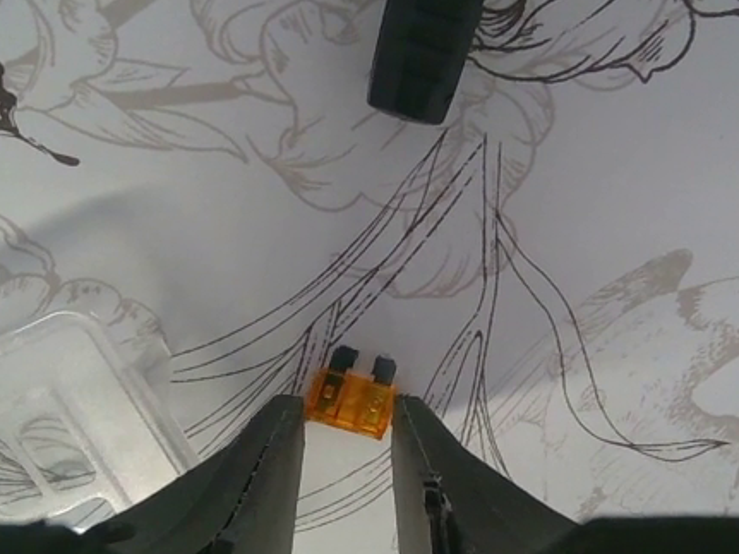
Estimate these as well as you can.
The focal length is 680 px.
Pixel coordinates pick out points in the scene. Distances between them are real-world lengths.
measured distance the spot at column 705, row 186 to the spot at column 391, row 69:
0.070 metres
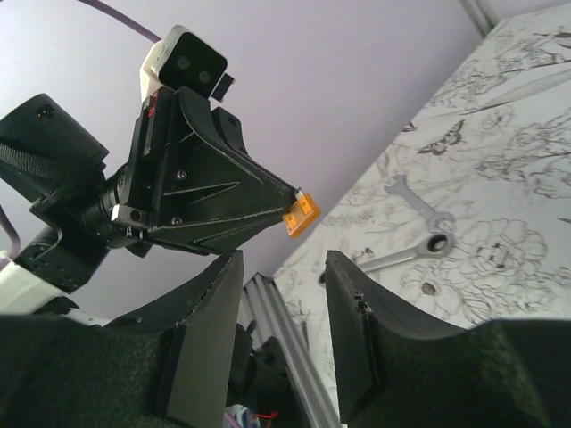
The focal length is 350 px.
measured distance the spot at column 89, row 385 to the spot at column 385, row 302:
0.068 metres
